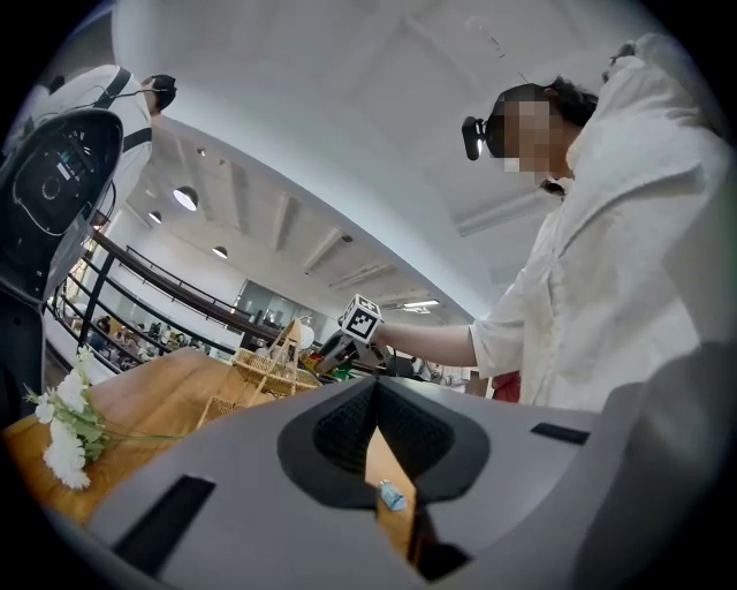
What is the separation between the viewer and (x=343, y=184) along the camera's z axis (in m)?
1.590

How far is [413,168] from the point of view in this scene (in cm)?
217.2

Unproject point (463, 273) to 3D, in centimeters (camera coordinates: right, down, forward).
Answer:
(152.1, -33.8, 267.8)

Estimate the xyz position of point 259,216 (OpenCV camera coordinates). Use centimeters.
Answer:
(-309.1, -215.7, 408.7)

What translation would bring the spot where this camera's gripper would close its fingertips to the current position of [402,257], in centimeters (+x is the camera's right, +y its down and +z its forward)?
(33.3, -45.8, 177.5)

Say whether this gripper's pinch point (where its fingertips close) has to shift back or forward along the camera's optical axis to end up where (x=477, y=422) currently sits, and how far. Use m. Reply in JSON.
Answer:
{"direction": "back", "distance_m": 0.059}

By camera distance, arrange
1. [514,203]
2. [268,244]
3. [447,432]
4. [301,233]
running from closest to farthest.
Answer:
[447,432]
[514,203]
[301,233]
[268,244]

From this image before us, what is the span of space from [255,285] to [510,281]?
7354mm

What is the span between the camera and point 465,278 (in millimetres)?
2709

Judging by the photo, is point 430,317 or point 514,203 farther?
point 430,317

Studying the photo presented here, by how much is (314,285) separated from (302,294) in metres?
0.572

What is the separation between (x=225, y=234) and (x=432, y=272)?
6.258 meters

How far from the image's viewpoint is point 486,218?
230.4cm

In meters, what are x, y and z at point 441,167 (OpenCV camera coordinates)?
(0.977, -1.769, 2.021)

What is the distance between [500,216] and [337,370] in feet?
9.969

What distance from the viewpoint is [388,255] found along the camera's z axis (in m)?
1.899

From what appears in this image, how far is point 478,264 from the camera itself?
9.953 feet

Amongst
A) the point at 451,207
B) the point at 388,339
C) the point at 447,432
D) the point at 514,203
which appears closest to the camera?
the point at 447,432

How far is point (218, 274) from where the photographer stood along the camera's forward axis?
4565 millimetres

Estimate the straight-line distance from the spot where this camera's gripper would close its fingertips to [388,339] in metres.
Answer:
0.295

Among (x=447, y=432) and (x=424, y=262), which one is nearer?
(x=447, y=432)

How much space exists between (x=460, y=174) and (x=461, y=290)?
1731mm

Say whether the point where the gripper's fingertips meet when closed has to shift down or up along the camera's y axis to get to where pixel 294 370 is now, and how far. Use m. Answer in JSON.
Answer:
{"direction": "down", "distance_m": 0.099}

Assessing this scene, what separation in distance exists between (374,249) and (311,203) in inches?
31.78

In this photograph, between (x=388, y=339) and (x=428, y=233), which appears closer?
(x=388, y=339)

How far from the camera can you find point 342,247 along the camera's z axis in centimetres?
437.1

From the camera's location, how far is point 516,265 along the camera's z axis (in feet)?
9.420
